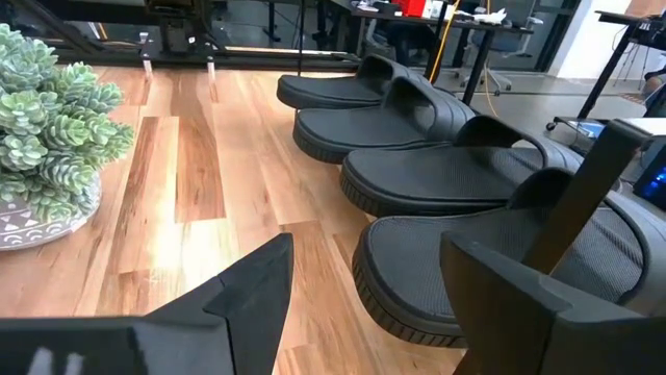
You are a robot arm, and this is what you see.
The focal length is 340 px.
* **the spot at (471, 83) camera distance (inches):** 132.8
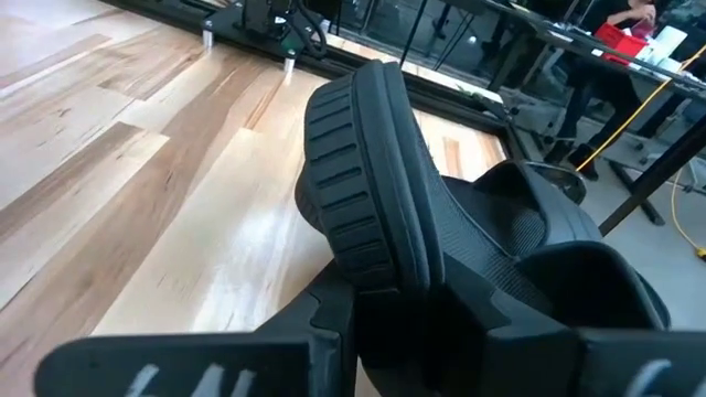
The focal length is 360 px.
* **the spot at (611, 40) camera distance (inches):** 76.5
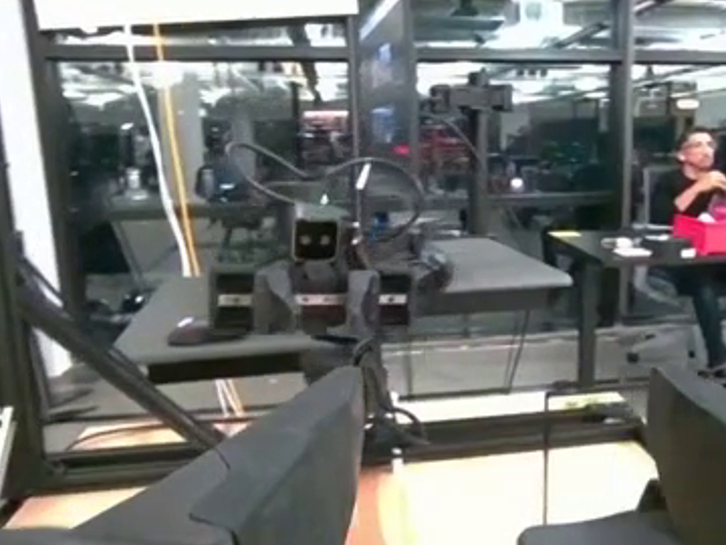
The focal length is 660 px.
* **the spot at (555, 89) camera distance (inches):** 145.4
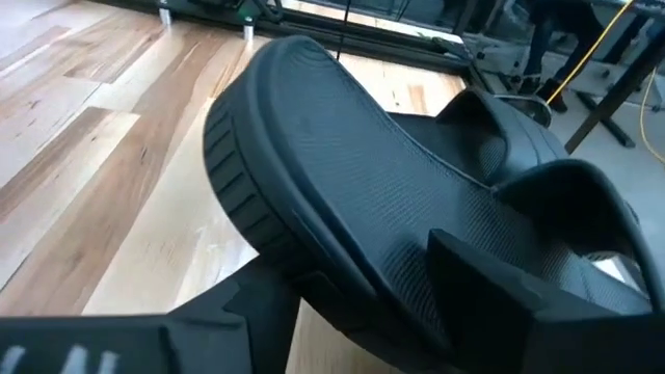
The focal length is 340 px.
* **the spot at (176, 147) camera distance (inches):** 11.0
